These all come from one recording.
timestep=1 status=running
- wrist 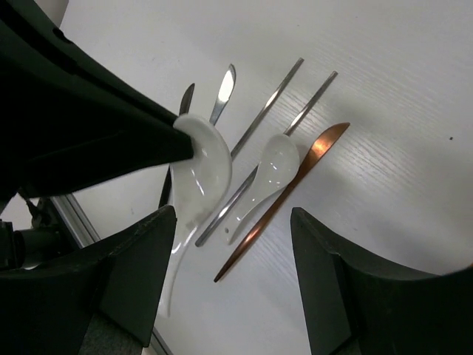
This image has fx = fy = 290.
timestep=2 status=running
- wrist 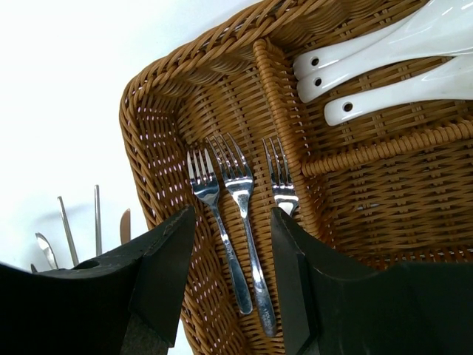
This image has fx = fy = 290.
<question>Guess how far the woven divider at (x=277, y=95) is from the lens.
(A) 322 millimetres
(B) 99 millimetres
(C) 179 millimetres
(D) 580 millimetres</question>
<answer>(C)</answer>
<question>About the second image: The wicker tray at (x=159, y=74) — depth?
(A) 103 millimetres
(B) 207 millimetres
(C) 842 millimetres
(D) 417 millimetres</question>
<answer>(B)</answer>
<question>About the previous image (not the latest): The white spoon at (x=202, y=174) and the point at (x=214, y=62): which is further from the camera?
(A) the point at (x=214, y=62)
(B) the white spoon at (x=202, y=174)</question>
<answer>(A)</answer>
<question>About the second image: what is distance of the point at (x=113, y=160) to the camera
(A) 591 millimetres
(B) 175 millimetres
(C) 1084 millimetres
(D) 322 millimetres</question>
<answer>(D)</answer>
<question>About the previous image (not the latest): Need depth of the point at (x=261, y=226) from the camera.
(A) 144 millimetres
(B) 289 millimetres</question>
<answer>(B)</answer>
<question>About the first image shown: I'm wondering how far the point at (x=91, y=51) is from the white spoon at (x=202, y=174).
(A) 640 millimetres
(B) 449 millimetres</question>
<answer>(B)</answer>
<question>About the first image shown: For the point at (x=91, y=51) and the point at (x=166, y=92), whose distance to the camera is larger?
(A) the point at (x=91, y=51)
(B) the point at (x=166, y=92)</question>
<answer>(A)</answer>
